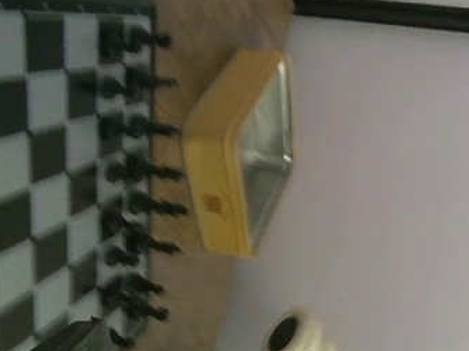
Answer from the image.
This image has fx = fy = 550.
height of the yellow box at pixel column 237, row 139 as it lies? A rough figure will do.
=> 6 cm
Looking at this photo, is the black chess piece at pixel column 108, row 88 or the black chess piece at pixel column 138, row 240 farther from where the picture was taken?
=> The black chess piece at pixel column 138, row 240
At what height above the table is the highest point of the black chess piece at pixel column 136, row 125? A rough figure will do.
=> 5 cm
